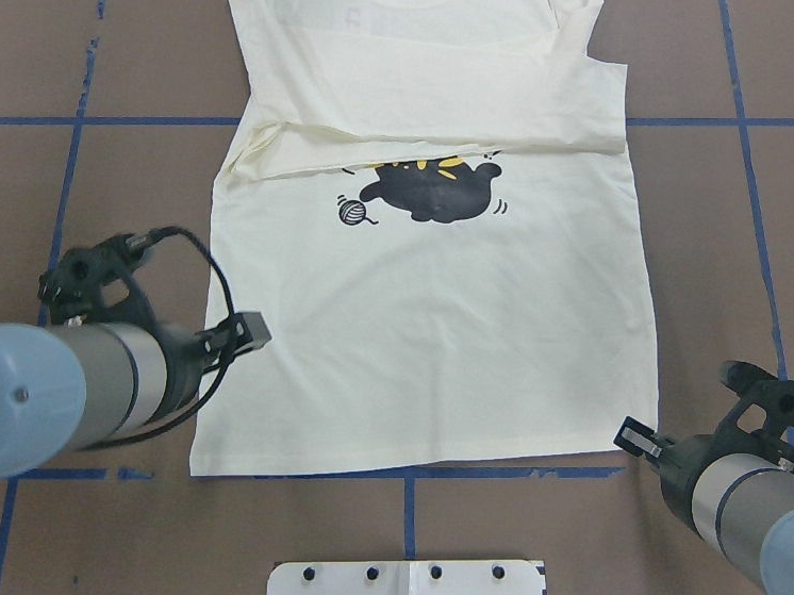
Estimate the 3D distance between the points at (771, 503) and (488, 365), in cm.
36.6
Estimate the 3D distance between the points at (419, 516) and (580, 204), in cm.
38.0
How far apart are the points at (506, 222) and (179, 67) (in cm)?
45.0
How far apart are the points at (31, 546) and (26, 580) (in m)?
0.030
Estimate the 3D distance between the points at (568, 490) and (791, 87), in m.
0.562
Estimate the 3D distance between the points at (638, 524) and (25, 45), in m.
0.905
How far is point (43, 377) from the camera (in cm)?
38.7
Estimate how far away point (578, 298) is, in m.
0.822
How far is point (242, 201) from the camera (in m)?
0.858
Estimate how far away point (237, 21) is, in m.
0.942
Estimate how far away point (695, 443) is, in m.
0.590
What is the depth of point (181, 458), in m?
0.760
